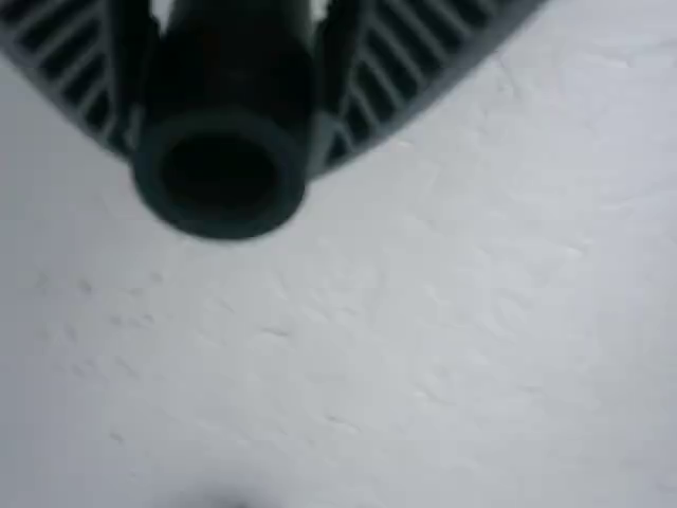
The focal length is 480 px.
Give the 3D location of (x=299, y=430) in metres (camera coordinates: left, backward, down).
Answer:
(0.023, -0.217, 0.080)

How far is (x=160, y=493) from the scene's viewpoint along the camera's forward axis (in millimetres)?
214

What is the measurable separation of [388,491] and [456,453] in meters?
0.033

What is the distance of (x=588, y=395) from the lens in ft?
0.681

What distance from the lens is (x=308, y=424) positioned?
217 mm

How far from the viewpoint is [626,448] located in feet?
0.652

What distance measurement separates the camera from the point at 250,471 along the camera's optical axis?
213 mm

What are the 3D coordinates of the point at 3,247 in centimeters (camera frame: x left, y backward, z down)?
(19.0, -26.2, -0.4)

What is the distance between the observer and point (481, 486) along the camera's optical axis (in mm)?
199

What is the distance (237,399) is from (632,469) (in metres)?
0.172

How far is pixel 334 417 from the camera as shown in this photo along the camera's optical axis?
8.54 inches

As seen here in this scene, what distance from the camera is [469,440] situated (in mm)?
206

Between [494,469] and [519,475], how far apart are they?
0.010 metres

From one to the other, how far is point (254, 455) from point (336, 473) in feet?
0.126
